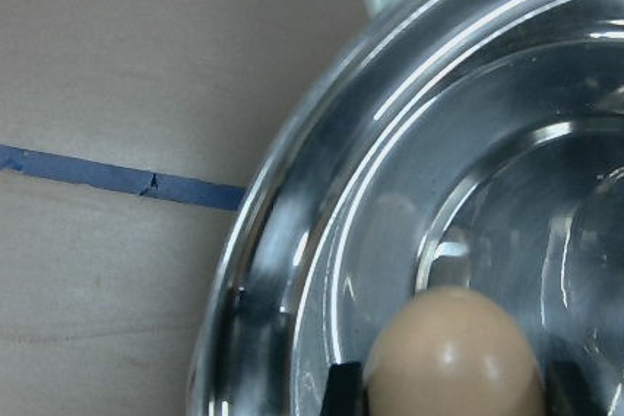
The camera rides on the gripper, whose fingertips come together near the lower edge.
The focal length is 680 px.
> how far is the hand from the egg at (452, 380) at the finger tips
0.8 inches
